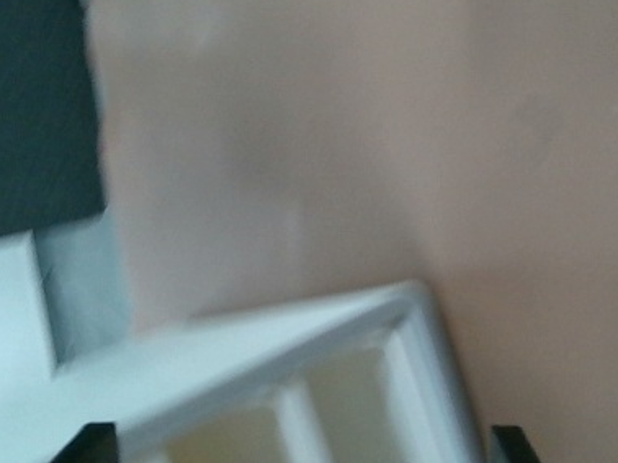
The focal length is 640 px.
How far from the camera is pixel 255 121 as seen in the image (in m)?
0.426

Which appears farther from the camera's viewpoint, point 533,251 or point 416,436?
point 416,436

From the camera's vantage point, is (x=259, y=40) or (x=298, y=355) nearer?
(x=298, y=355)

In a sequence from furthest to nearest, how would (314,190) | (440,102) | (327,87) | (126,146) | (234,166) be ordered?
(126,146) → (234,166) → (314,190) → (327,87) → (440,102)

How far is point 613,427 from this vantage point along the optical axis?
259mm

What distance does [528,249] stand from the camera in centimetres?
27.3

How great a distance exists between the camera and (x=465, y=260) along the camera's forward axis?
30.5 centimetres

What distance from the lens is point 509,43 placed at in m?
0.256

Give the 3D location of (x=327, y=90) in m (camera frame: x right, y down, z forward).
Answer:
(0.011, -0.080, 0.358)

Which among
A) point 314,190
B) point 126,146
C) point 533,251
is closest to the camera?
point 533,251

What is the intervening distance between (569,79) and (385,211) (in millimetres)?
130

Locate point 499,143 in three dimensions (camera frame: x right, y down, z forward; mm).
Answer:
(83, -39, 272)

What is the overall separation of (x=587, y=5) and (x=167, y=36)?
35.2 centimetres

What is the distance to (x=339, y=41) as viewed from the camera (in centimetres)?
34.0

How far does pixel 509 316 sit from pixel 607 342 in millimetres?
48

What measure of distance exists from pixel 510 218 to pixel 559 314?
0.153 feet

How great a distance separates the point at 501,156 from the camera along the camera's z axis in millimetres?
273

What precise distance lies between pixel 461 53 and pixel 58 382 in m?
0.360

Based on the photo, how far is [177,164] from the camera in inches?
21.21

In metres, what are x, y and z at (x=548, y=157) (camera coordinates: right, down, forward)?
(0.098, -0.030, 0.254)

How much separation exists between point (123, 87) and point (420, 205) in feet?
1.234

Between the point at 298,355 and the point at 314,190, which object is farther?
the point at 314,190

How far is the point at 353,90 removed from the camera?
340 mm
